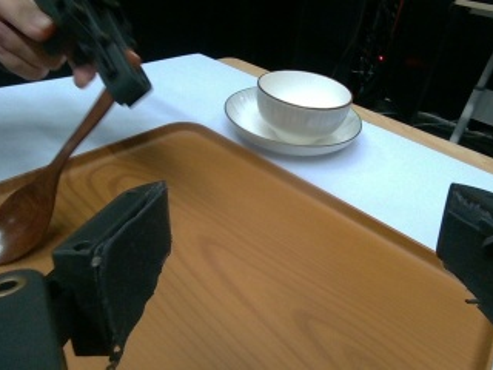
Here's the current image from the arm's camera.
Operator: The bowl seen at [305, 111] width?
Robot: Around 4.0in, I'd say.
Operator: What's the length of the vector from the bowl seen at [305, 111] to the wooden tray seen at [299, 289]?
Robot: It's about 7.5in.
